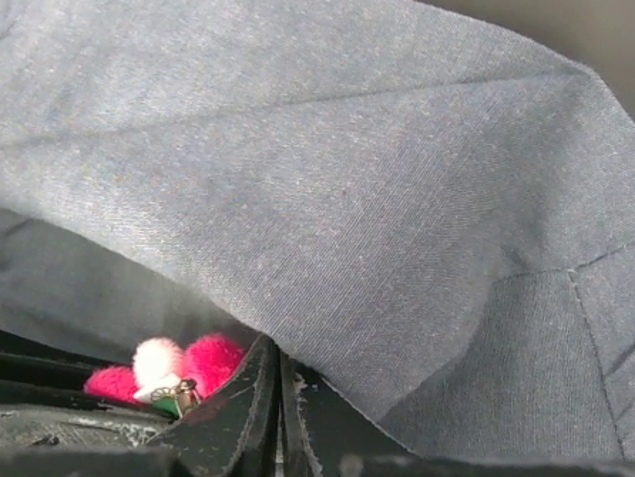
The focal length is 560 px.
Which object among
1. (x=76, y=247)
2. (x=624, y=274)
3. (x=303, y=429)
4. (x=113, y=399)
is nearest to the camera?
(x=303, y=429)

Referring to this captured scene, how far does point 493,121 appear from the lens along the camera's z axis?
0.429 feet

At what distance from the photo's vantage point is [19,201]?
0.553 feet

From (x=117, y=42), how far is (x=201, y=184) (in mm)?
63

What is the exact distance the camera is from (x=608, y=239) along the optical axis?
12.7 centimetres

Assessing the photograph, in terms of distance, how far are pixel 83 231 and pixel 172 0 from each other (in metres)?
0.075

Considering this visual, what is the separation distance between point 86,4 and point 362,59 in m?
0.100

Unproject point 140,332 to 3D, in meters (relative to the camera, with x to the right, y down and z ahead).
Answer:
(-0.059, 0.031, 0.181)

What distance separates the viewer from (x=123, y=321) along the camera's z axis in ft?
0.605

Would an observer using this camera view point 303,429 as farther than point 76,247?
No

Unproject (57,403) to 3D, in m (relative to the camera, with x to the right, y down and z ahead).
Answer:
(-0.070, 0.044, 0.144)

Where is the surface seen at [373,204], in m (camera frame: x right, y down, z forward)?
(0.013, -0.008, 0.133)

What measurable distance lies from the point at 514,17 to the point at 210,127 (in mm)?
82

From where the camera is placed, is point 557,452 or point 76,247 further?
point 76,247

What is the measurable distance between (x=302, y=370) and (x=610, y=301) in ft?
0.238

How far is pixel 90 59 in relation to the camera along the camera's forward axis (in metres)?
0.175

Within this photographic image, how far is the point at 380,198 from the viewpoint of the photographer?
13.3 centimetres

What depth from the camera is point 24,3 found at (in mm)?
195

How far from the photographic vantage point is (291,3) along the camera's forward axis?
15.7 cm

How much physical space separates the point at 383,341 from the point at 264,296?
3.0 centimetres

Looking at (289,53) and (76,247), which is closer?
(289,53)

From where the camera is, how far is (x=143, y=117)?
16.1 centimetres

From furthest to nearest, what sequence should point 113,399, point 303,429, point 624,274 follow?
point 113,399
point 624,274
point 303,429
